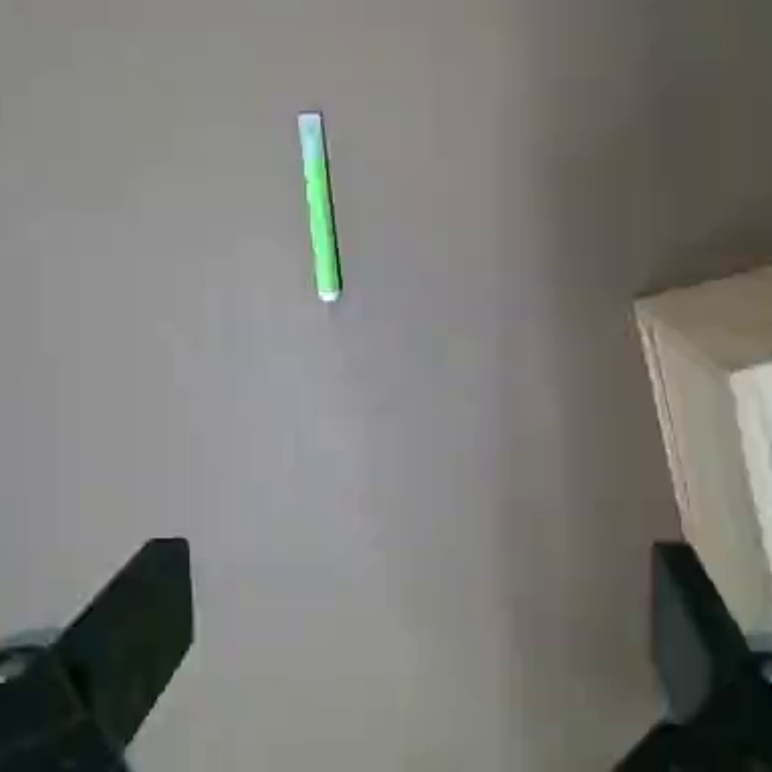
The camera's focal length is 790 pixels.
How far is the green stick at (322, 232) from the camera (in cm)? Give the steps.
Real span ≈ 13.7 cm
Edges: (310, 111), (330, 302)
Apparent span = √((330 − 310)² + (302 − 111)²) = 192 px
Depth = focal length × real span ÷ apparent span = 790 × 13.7 ÷ 192 = 56.4 cm
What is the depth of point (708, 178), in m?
0.56
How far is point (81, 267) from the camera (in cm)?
56.9
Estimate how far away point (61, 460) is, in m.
0.59
